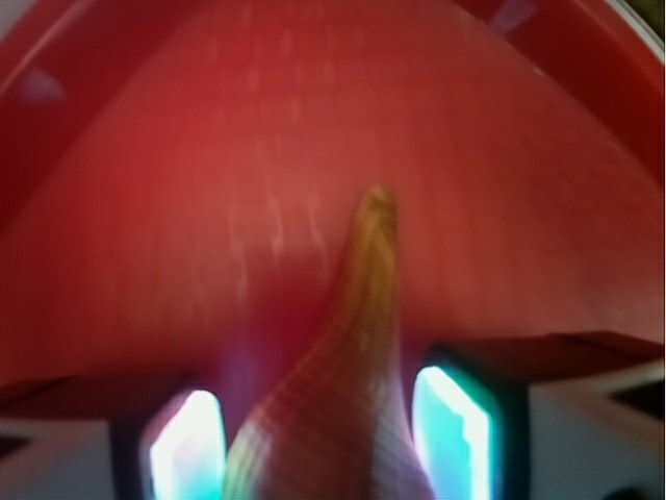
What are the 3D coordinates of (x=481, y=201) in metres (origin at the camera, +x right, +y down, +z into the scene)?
(0.043, -0.014, 0.088)

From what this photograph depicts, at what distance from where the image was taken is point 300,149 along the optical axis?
3.43 inches

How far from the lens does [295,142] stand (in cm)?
8.7

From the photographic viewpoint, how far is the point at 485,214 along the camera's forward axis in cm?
8.8

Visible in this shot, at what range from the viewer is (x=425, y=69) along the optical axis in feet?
0.301

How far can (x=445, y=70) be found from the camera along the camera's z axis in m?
0.092

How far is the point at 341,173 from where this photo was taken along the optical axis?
0.087m

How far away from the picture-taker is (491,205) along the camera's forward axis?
8.8cm

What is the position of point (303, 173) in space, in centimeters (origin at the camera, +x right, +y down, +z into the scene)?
(-0.3, -2.1, 8.6)

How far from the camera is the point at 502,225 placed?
3.46 inches

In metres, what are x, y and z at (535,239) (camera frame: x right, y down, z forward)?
(0.058, -0.004, 0.088)

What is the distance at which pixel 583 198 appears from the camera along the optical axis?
90 mm
